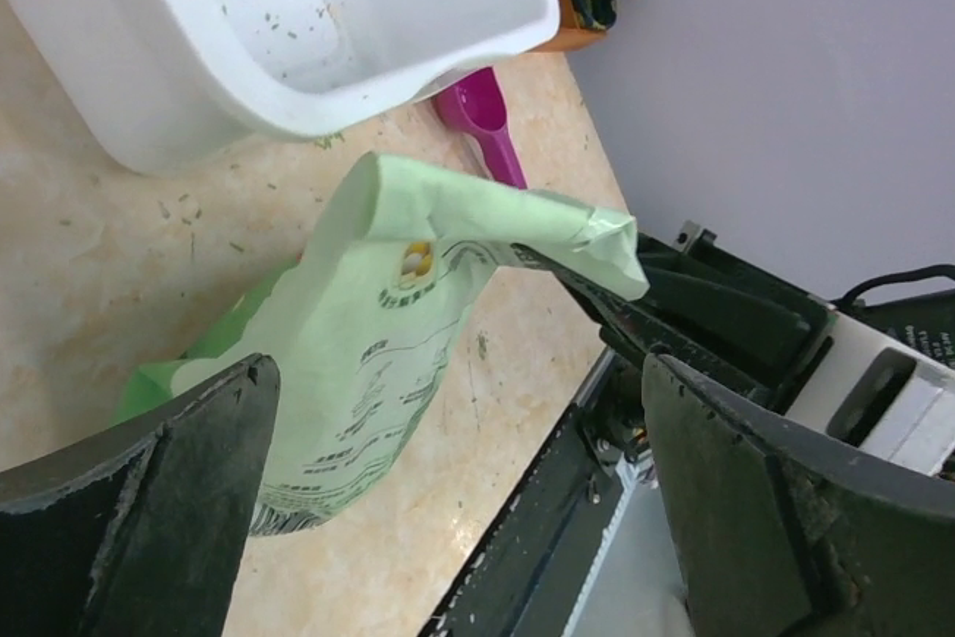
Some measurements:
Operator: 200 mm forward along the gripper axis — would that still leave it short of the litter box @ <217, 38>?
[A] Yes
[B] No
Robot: B
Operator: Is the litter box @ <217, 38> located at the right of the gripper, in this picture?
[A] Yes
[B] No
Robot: B
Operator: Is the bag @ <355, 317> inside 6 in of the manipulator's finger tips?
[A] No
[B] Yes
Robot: B
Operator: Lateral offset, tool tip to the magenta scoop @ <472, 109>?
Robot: right by 1.1 cm
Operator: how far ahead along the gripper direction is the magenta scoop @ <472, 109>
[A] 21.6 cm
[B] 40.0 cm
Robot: B
